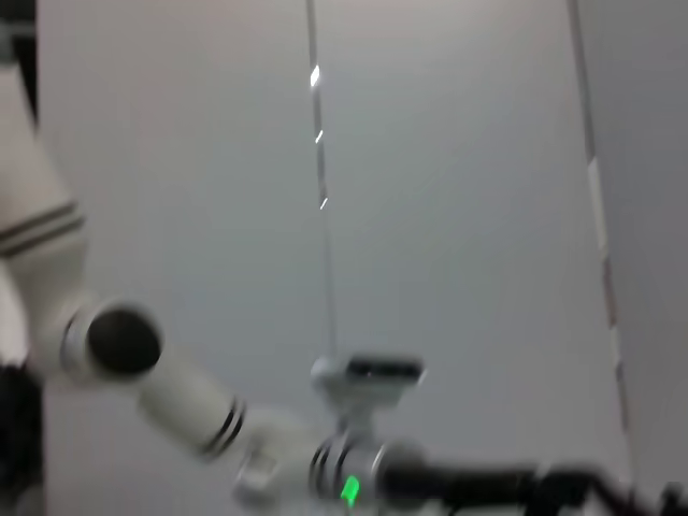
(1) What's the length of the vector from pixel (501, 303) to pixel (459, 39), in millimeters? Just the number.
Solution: 421
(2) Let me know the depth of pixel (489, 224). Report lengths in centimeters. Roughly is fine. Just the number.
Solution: 97
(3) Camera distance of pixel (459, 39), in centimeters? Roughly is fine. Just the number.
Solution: 103
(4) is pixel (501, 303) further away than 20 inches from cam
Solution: yes
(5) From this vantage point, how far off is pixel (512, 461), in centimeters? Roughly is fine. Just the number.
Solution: 92
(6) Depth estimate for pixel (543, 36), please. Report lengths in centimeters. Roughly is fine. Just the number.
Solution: 105
